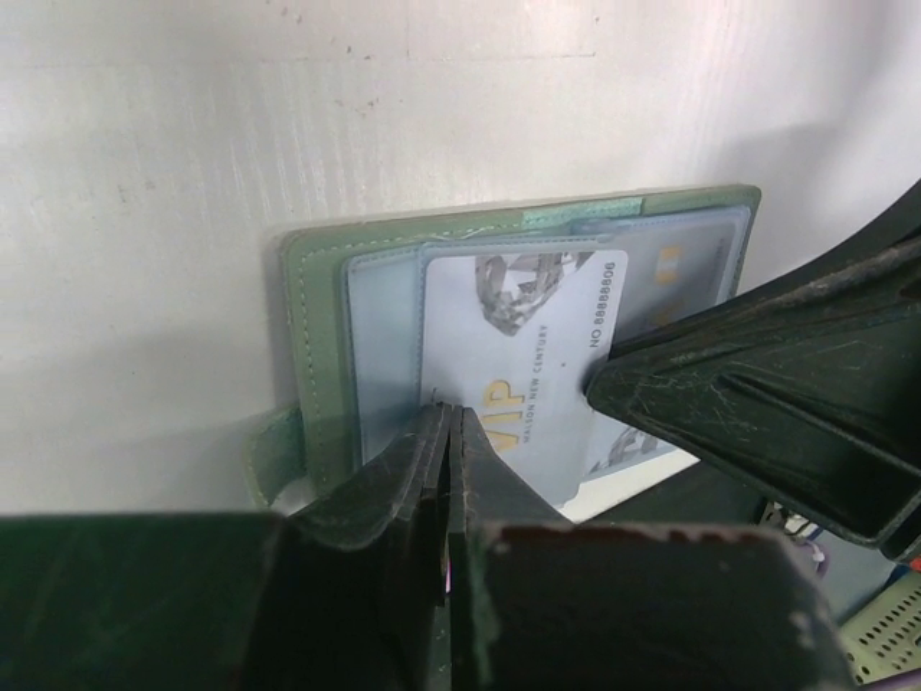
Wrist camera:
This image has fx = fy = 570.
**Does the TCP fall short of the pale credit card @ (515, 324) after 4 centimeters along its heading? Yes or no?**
No.

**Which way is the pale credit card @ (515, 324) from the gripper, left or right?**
In this image, the pale credit card @ (515, 324) sits on the gripper's right.

